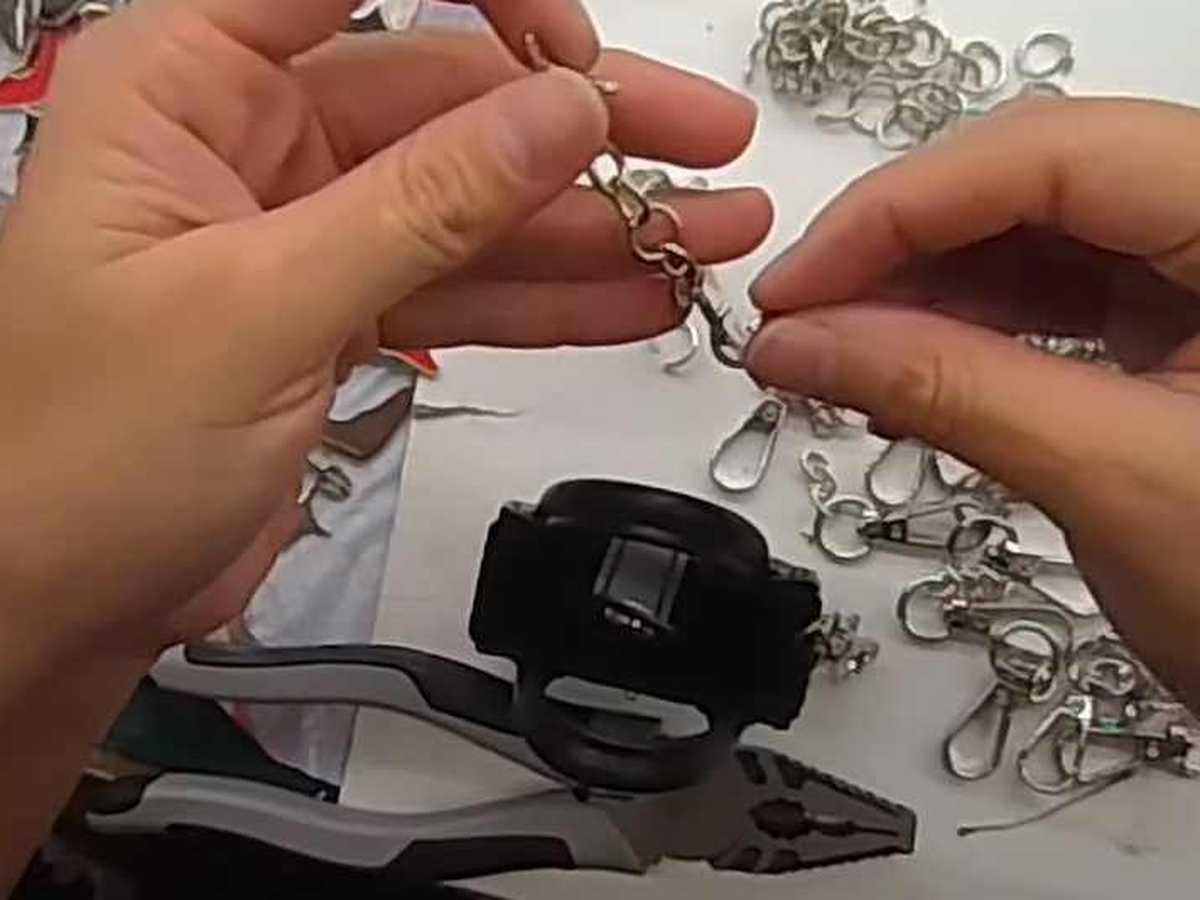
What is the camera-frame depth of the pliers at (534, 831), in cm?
30.2
